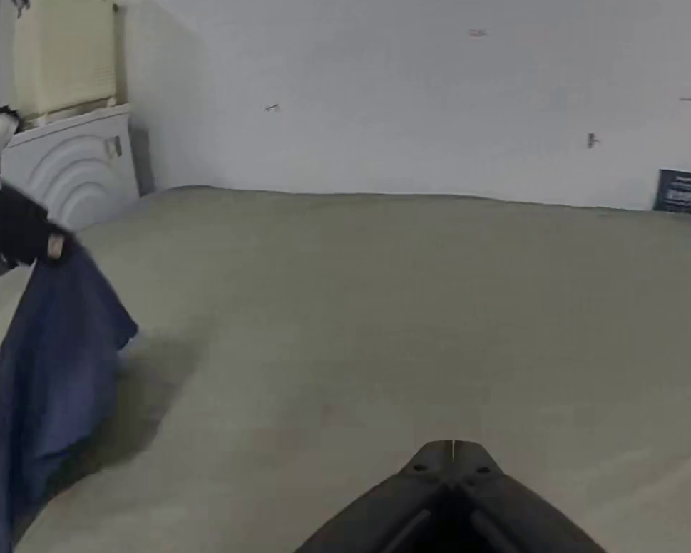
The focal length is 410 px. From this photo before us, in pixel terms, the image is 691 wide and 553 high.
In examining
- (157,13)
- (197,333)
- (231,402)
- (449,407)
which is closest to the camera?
(449,407)

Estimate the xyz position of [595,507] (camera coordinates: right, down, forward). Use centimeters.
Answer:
(19.1, 19.5, 25.1)

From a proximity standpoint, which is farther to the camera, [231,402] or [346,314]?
[346,314]

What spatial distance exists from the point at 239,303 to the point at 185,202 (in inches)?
30.88

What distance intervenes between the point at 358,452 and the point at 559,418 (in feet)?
0.652

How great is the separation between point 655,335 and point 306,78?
115.7 cm

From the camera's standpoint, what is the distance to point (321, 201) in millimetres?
1140

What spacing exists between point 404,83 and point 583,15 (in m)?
0.538

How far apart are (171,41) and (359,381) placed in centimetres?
147.6

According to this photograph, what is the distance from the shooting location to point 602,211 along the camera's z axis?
90.5cm

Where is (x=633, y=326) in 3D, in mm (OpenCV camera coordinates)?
(382, 72, 446)

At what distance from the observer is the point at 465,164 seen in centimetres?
109.6

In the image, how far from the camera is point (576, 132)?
36.69 inches

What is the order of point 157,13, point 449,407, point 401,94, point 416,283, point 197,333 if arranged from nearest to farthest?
point 449,407, point 197,333, point 416,283, point 401,94, point 157,13

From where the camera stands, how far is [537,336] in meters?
0.469

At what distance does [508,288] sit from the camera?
59.1 cm

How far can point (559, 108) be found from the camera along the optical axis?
924mm

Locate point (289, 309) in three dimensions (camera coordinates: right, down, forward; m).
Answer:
(-0.084, 0.048, 0.601)

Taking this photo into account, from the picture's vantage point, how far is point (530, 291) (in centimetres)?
57.3

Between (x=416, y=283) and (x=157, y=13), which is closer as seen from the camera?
(x=416, y=283)

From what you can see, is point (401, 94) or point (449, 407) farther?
point (401, 94)

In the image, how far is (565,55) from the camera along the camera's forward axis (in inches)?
33.75

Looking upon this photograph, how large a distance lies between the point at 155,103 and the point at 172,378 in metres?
1.359
